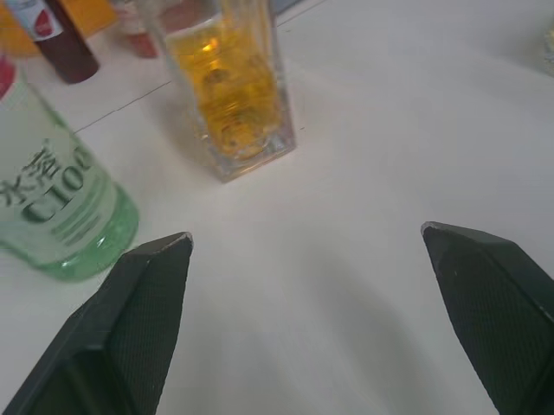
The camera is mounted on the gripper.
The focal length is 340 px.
estimated depth of point x=97, y=179: 0.163 metres.
point x=132, y=96 z-depth: 0.277 metres.
point x=97, y=220 distance from lens: 0.164 metres.
farther item, point x=153, y=342 vs point x=29, y=25: Point x=29, y=25.
point x=519, y=399 observed depth: 0.063 metres.
point x=320, y=99 observed depth: 0.229 metres.
